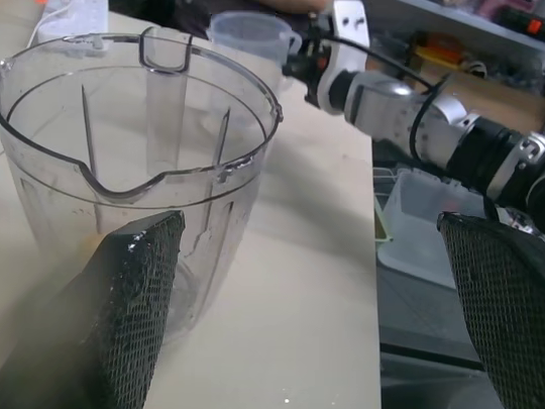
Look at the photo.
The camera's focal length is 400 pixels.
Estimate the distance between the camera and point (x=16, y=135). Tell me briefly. About 13.2 cm.
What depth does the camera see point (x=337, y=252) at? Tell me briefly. 38.5 cm, roughly.
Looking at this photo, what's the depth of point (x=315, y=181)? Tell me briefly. Somewhere near 46.1 cm.
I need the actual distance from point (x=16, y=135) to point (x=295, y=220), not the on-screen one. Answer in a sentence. That's roughly 29.4 cm.
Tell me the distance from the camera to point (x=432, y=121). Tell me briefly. Estimated at 34.2 cm.
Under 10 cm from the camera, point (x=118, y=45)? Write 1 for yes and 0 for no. 0
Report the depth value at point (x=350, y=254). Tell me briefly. Depth: 38.7 cm.
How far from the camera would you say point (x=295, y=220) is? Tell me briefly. Maybe 40.3 cm.
